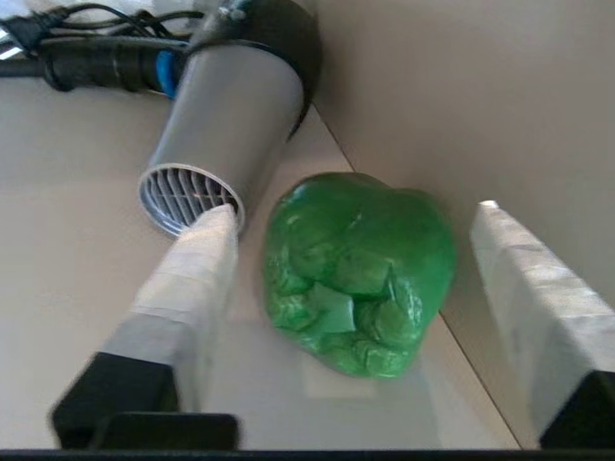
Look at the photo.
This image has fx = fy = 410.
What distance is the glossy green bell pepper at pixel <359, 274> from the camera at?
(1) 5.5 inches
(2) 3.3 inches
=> (1)
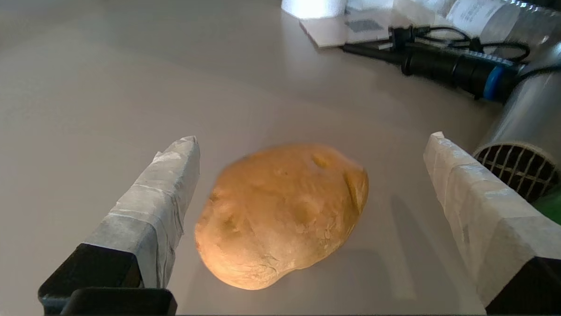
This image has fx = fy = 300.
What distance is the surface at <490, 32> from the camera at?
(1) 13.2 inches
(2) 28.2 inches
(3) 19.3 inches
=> (1)
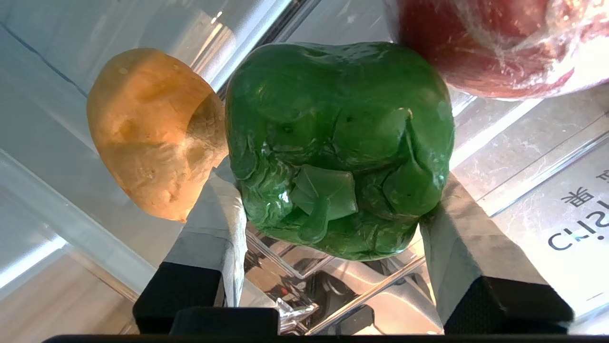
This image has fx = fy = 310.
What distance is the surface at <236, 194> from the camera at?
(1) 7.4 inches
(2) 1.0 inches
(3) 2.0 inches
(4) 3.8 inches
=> (4)
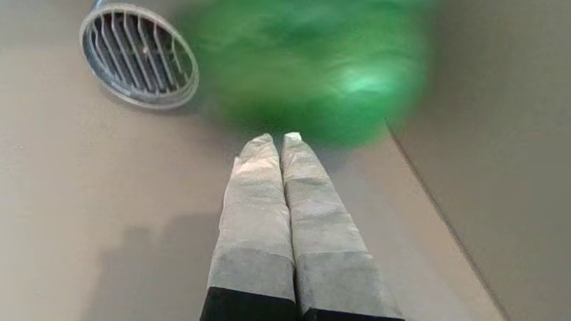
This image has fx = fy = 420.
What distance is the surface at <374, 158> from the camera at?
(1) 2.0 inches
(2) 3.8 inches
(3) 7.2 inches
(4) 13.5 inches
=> (3)
